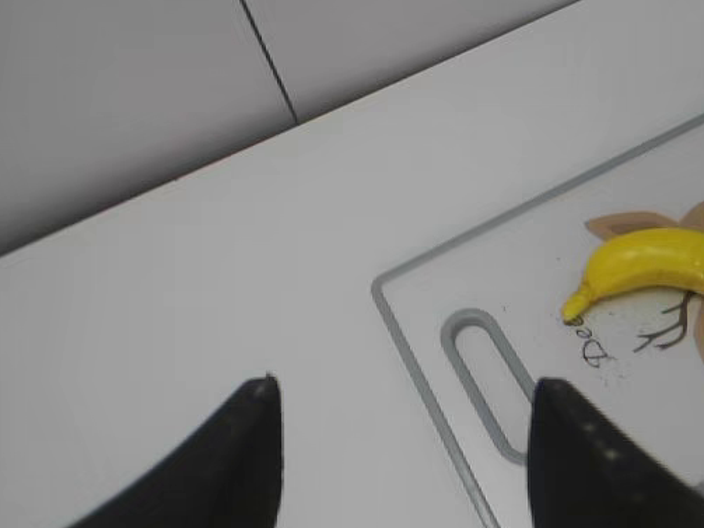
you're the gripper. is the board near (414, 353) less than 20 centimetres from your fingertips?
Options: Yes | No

No

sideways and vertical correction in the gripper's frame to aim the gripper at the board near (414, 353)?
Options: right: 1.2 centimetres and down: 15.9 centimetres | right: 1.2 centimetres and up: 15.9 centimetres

right: 1.2 centimetres and down: 15.9 centimetres

